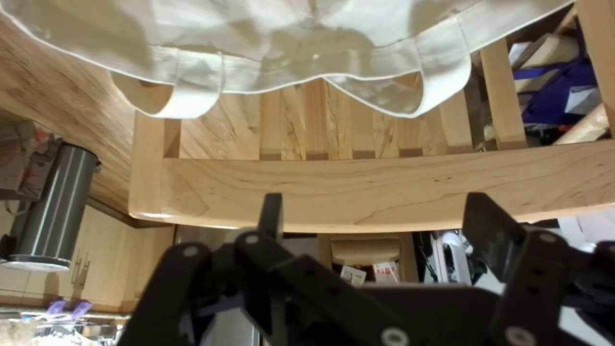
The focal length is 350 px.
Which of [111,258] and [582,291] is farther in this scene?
[111,258]

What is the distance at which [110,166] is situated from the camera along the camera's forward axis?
7.476 ft

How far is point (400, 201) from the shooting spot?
31.8 centimetres

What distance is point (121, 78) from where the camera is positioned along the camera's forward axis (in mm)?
250

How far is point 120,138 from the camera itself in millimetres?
1944

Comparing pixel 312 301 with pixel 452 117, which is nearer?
pixel 312 301

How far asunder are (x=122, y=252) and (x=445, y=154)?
3375 millimetres

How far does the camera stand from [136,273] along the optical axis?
319.0 centimetres

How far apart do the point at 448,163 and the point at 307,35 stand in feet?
0.561

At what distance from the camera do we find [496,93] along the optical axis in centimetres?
33.5

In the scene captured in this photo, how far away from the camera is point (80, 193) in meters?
2.032

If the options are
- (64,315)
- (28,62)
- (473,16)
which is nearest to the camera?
(473,16)

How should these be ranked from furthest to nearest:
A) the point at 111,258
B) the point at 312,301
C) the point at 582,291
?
1. the point at 111,258
2. the point at 582,291
3. the point at 312,301

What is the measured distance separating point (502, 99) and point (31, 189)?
89.00 inches

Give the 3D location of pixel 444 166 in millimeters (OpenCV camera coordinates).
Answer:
(122, -7, 319)

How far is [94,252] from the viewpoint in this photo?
278.6 cm

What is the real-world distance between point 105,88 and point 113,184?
127.3cm

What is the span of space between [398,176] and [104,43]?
9.84 inches

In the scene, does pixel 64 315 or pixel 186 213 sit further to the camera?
pixel 64 315

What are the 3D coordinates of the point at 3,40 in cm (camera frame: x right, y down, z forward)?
(-108.6, -47.5, 125.4)

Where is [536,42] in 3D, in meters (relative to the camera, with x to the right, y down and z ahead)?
(0.702, -0.408, 1.089)

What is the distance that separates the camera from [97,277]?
2801 millimetres

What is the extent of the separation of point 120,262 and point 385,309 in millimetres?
3519
